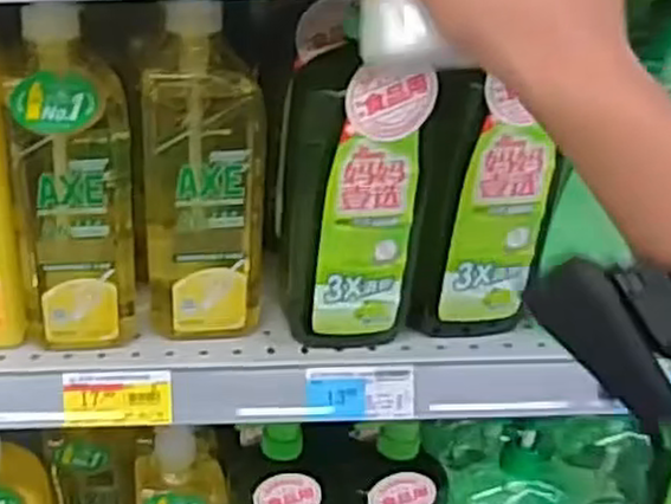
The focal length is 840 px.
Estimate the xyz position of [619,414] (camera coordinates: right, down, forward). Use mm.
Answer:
(258, 155, 855)

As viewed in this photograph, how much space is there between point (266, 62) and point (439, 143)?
0.741 feet

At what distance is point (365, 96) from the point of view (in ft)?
1.781

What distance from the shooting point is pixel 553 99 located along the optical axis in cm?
36.8

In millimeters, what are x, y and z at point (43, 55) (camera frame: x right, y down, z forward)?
(-186, -126, 517)

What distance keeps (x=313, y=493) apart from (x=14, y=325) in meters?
0.290

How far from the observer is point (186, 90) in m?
0.544

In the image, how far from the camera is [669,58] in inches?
23.94

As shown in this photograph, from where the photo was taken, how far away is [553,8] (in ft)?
1.226

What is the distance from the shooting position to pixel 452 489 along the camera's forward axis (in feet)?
2.544

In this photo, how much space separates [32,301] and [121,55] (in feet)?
0.629

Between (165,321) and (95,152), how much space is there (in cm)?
14.1

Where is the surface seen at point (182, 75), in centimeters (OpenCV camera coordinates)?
(-10.0, -11.4, 54.1)

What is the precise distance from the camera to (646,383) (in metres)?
0.347

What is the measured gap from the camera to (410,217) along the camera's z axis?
59.2cm

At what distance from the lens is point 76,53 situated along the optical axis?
1.725ft
